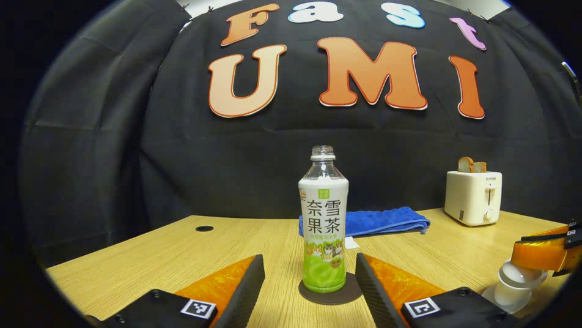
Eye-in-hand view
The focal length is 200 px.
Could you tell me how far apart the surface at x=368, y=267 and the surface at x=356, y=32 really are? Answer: 62 centimeters
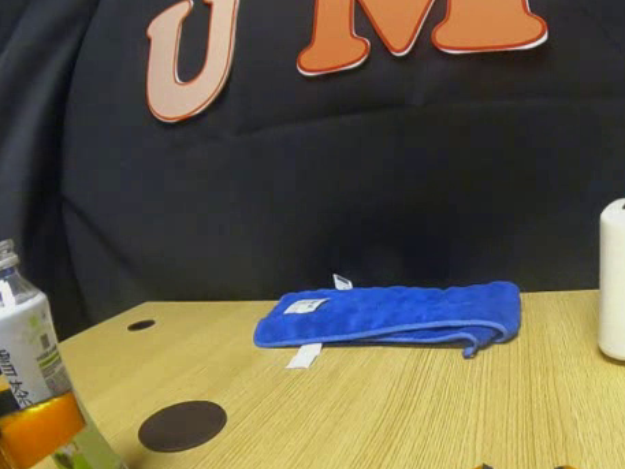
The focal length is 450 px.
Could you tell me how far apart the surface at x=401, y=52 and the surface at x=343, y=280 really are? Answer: 42 centimeters
